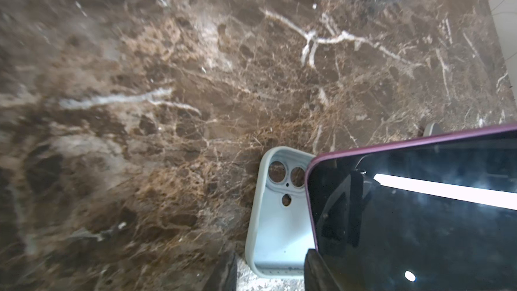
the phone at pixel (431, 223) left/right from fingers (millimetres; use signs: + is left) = -72
